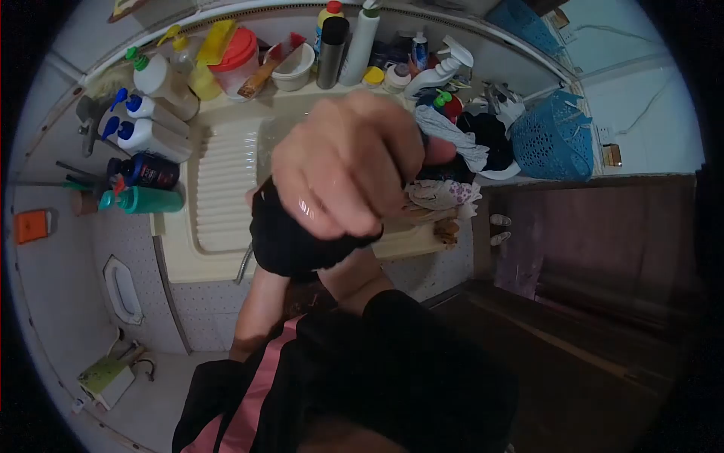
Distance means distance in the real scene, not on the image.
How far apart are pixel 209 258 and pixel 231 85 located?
0.440 meters

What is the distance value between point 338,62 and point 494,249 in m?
1.673

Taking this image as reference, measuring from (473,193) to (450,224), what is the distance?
107 mm

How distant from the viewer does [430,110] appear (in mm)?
482

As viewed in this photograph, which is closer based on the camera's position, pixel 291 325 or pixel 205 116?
pixel 291 325

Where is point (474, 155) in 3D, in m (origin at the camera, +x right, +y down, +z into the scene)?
(0.302, -0.172, 0.527)

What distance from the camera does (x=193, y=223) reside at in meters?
0.497

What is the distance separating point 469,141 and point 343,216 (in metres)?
0.531

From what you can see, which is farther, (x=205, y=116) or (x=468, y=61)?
(x=205, y=116)

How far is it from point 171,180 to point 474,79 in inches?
39.38

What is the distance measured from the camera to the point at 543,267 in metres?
1.681

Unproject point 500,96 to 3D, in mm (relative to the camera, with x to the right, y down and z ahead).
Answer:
(558, -487, 680)

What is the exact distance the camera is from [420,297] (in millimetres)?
1395

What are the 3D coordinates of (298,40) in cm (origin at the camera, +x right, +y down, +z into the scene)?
(-13.8, -41.9, 40.2)

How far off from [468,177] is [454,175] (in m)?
0.090

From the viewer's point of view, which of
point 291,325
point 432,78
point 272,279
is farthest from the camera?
point 432,78

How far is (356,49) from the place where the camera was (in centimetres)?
40.5

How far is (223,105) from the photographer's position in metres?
0.502

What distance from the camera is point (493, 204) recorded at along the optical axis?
149.9 cm

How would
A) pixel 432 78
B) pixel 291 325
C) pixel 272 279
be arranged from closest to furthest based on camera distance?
pixel 291 325, pixel 272 279, pixel 432 78

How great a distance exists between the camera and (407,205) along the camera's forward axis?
56.4cm

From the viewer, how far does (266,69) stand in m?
0.408

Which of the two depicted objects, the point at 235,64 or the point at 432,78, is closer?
the point at 235,64
